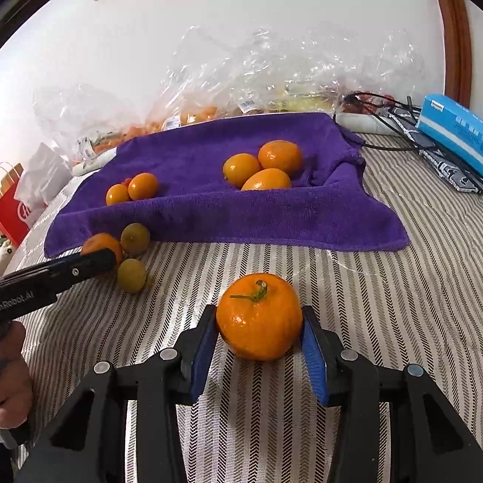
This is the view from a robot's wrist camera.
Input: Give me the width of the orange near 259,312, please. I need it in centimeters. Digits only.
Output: 4.0
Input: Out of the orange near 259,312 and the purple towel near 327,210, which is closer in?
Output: orange
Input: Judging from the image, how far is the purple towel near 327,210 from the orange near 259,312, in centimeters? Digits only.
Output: 8.4
